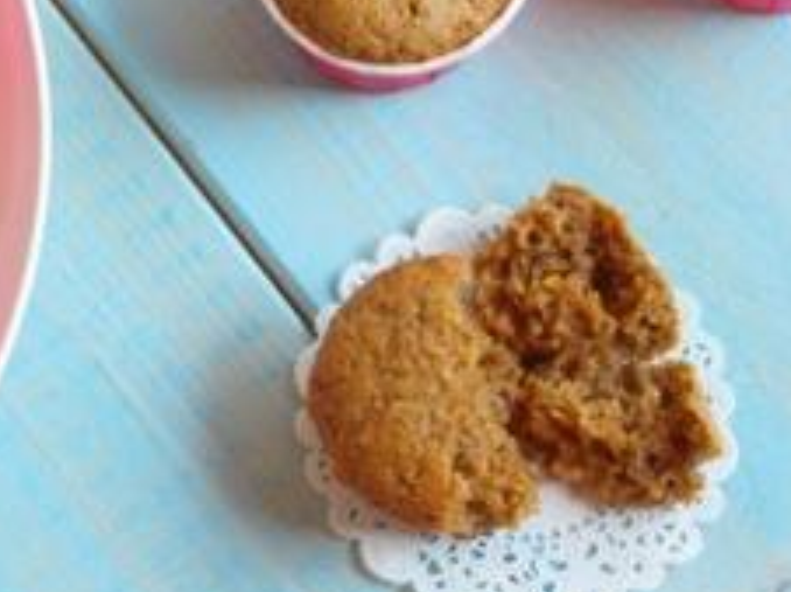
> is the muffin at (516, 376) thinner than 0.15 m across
Yes.
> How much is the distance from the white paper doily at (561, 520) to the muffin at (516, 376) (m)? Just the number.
0.034
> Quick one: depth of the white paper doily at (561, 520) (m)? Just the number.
0.734
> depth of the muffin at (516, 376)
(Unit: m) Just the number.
0.736
